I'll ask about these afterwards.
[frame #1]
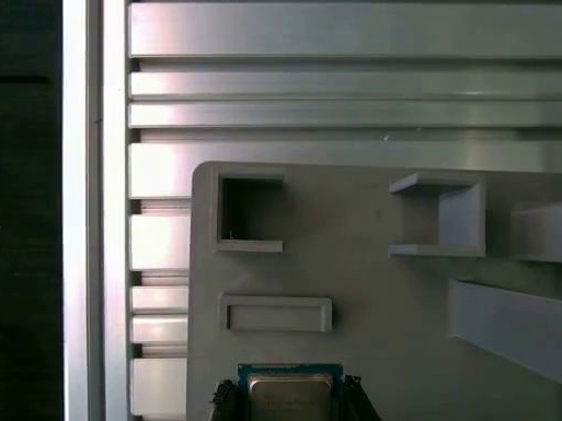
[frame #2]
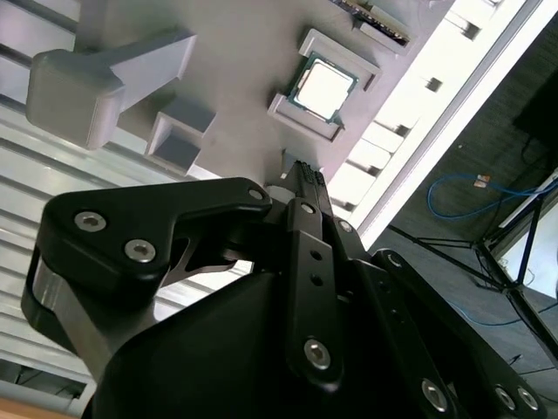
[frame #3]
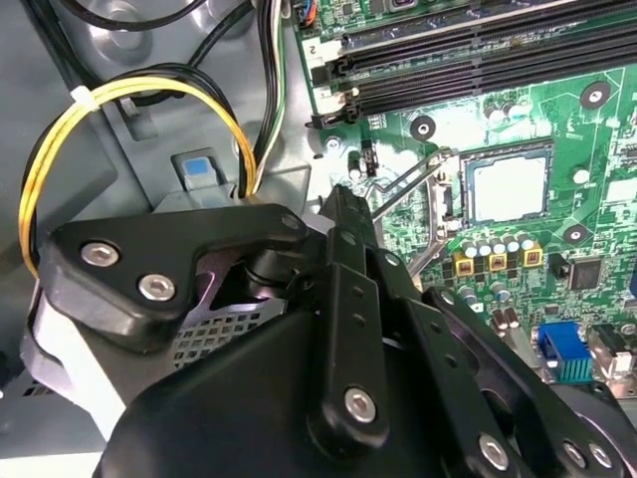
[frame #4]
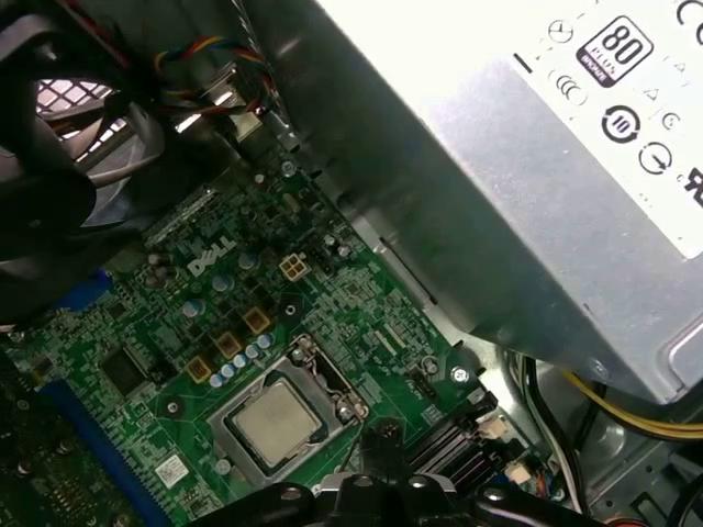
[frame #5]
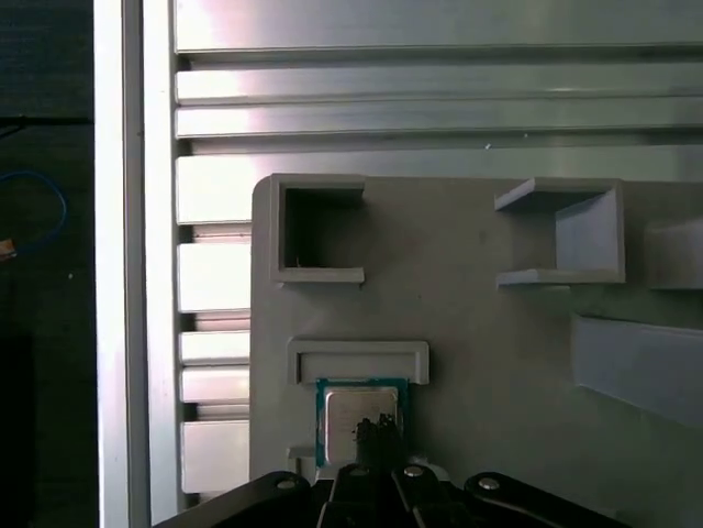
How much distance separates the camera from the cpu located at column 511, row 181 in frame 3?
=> 19.1 centimetres
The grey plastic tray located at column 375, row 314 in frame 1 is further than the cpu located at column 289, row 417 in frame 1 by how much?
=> 9.1 centimetres
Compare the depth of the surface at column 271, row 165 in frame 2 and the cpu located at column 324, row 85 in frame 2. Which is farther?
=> The surface at column 271, row 165 in frame 2
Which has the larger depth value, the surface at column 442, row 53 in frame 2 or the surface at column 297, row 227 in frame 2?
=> The surface at column 442, row 53 in frame 2
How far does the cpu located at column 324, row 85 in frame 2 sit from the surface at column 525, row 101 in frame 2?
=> 114.7 centimetres
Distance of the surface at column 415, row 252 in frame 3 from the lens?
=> 22.7 centimetres
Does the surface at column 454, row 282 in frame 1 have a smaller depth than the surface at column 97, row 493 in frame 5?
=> Yep
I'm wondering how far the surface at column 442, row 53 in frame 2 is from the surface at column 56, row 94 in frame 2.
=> 24.1 centimetres
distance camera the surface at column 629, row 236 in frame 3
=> 21.1 centimetres
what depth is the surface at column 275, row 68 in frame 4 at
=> 15.0 centimetres
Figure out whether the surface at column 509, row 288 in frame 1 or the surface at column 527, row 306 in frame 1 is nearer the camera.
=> The surface at column 527, row 306 in frame 1
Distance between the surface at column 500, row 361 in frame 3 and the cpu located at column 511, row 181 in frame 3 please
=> 11.9 centimetres
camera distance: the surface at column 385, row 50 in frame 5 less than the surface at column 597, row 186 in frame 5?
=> Nope
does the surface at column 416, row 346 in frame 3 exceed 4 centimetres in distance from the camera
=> Yep
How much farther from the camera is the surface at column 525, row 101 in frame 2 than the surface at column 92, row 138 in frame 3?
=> 88.1 centimetres
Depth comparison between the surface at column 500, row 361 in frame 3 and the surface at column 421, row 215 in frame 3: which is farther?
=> The surface at column 421, row 215 in frame 3
